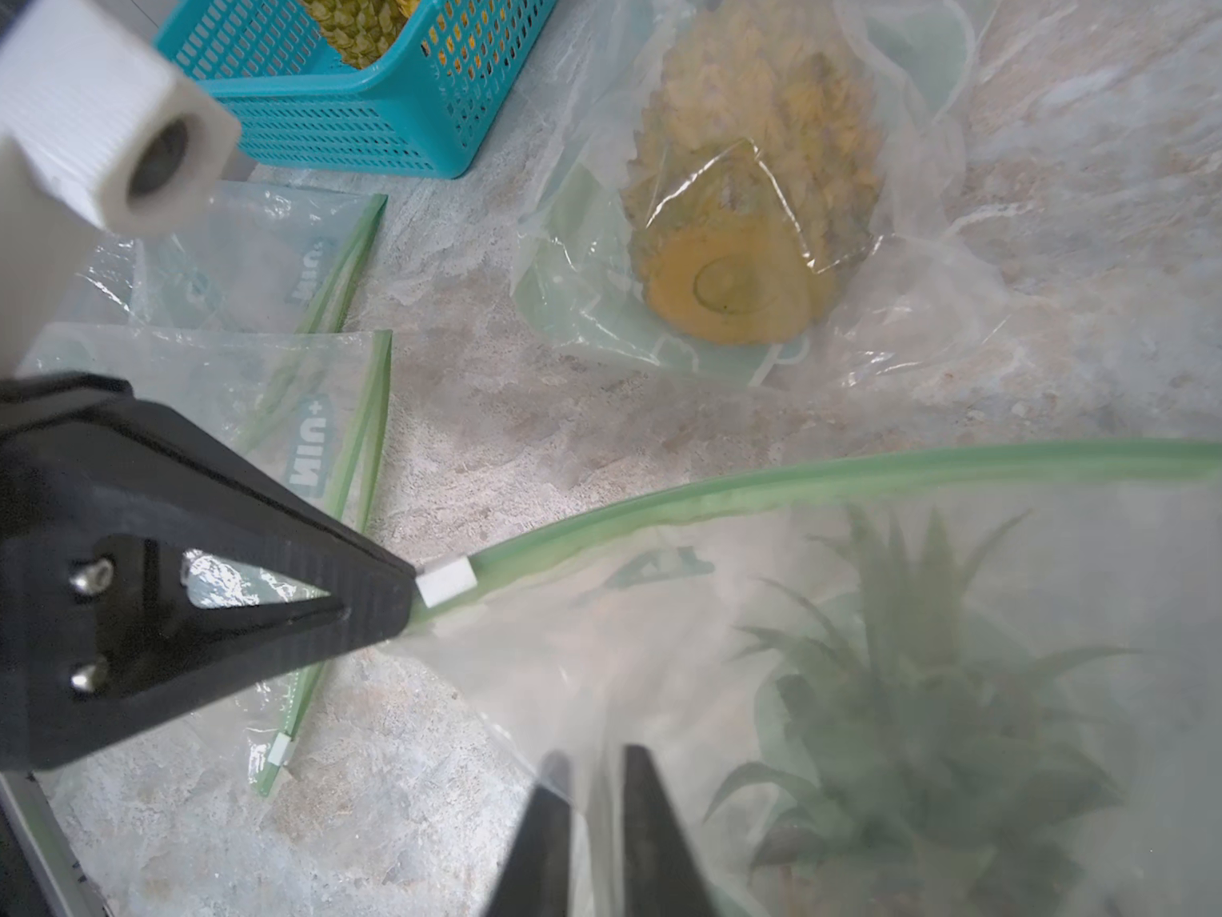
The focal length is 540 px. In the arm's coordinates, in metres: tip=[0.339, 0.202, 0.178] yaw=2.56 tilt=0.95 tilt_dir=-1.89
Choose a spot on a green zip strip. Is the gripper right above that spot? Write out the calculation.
Green zip strip: at (1191, 454)
Going straight down, the gripper lands at: (598, 774)
Error right in the picture ≈ 0.187 m
Error up in the picture ≈ 0.099 m
Picture right, in the arm's axes = (cos(yaw), sin(yaw)) = (cos(2.56), sin(2.56)) = (-0.836, 0.549)
Picture up, in the arm's axes = (-sin(yaw), cos(yaw)) = (-0.549, -0.836)
Move = error right * picture right + error up * picture up = 0.187 * (-0.836, 0.549) + 0.099 * (-0.549, -0.836) = (-0.211, 0.020) m
Goal = tip + move = (0.339, 0.202) + (-0.211, 0.020) = (0.128, 0.222) m
Length of the move = sqrt((-0.211)^2 + 0.020^2) = 0.212 m
Lined up (within 0.02 m)? 0.212 >= 0.02, so no
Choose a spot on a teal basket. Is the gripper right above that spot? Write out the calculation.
Teal basket: at (402, 114)
Going straight down, the gripper lands at: (598, 774)
Error right in the picture ≈ -0.168 m
Error up in the picture ≈ 0.359 m
Picture right, in the arm's axes = (cos(yaw), sin(yaw)) = (cos(2.56), sin(2.56)) = (-0.836, 0.549)
Picture up, in the arm's axes = (-sin(yaw), cos(yaw)) = (-0.549, -0.836)
Move = error right * picture right + error up * picture up = -0.168 * (-0.836, 0.549) + 0.359 * (-0.549, -0.836) = (-0.057, -0.392) m
Goal = tip + move = (0.339, 0.202) + (-0.057, -0.392) = (0.282, -0.190) m
Length of the move = sqrt((-0.057)^2 + (-0.392)^2) = 0.396 m
Lined up (within 0.02 m)? 0.396 >= 0.02, so no
